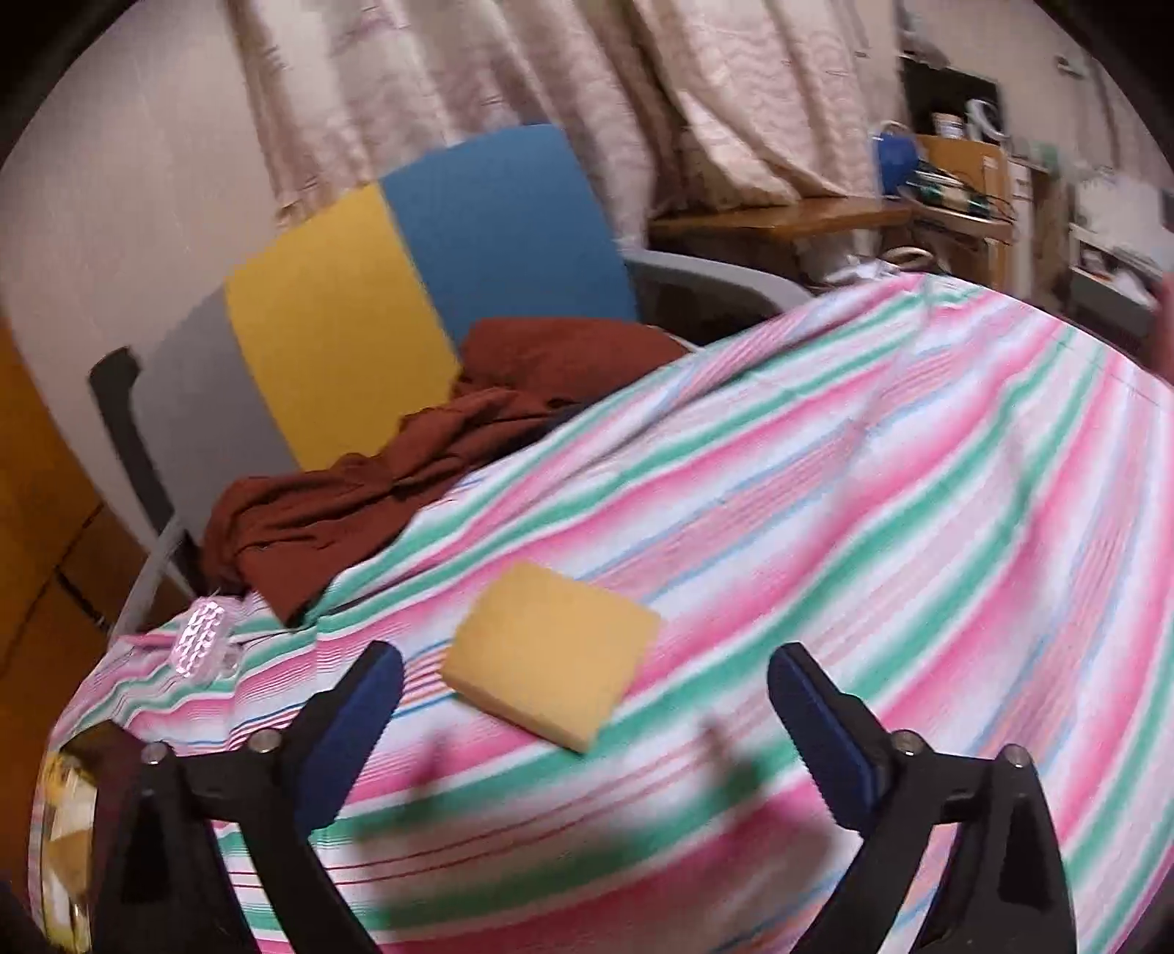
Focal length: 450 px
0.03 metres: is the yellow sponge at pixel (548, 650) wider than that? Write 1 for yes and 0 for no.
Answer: 1
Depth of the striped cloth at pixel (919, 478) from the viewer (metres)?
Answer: 0.193 metres, roughly.
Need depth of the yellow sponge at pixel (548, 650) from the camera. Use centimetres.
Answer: Its depth is about 16.8 centimetres.
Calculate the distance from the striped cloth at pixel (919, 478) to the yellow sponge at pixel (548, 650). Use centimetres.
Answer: Approximately 20.7 centimetres.
